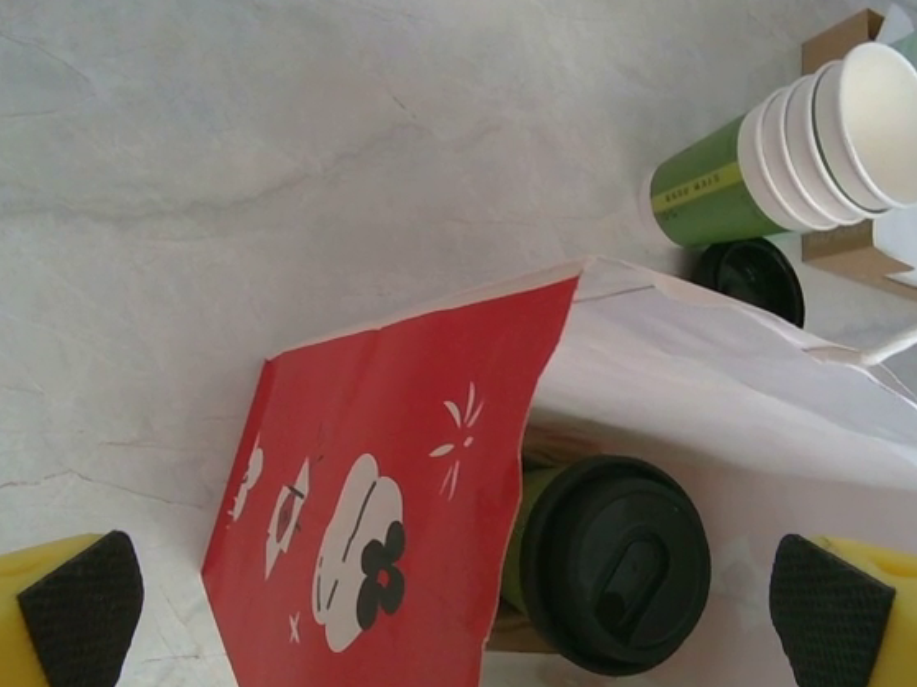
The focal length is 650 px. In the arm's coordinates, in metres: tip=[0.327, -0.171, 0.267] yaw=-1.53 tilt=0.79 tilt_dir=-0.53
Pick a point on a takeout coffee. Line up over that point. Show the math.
Takeout coffee: at (617, 561)
Spot straight below the gripper: (206, 484)
Error right in the image ≈ 0.140 m
Error up in the image ≈ -0.030 m
Image right, in the arm's axes = (cos(yaw), sin(yaw)) = (cos(-1.53), sin(-1.53)) = (0.041, -0.999)
Image up, in the arm's axes = (-sin(yaw), cos(yaw)) = (0.999, 0.041)
Move = error right × image right + error up × image up = 0.140 × (0.041, -0.999) + (-0.030) × (0.999, 0.041) = (-0.024, -0.141) m
Target = tip + move = (0.327, -0.171) + (-0.024, -0.141) = (0.303, -0.312) m
Length of the move = √((-0.024)² + (-0.141)²) = 0.143 m
Already lined up (within 0.02 m)? 0.143 ≥ 0.02, so no
